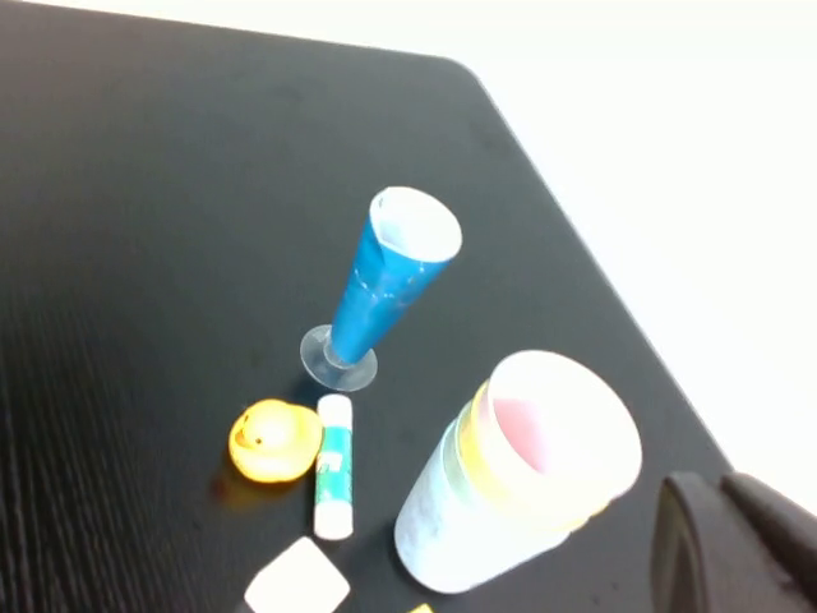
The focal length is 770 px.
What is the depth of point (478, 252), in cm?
63.1
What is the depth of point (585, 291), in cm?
66.0
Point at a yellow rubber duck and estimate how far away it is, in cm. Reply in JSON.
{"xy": [276, 434], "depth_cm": 42.0}
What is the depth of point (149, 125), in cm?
56.7
